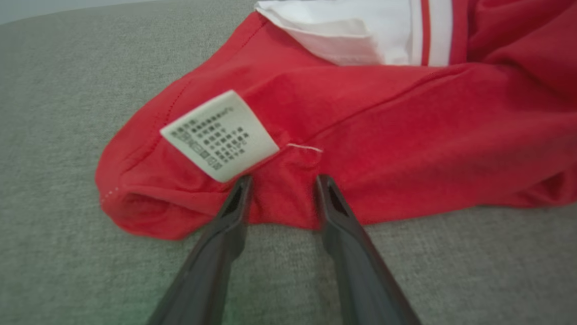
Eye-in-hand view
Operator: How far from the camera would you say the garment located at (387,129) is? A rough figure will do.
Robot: Its depth is about 10 cm.
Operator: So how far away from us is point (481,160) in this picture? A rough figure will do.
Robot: It's roughly 10 cm from the lens.
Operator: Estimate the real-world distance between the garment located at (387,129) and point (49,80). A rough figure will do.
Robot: approx 21 cm
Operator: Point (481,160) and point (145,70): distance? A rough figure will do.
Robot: I'd say 19 cm.
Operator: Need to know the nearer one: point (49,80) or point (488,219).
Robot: It looks like point (488,219) is nearer.
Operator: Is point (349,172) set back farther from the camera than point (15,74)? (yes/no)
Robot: No
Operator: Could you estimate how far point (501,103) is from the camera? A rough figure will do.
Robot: Roughly 10 cm from the viewpoint.
